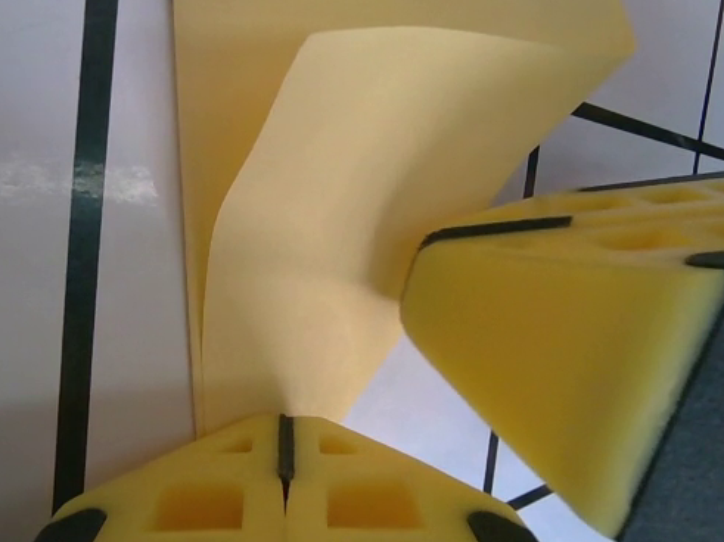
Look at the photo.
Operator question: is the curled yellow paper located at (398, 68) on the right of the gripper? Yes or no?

Yes

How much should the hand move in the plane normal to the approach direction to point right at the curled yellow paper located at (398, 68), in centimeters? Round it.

right 2 and up 5

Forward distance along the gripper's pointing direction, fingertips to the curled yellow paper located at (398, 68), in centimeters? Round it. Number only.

3

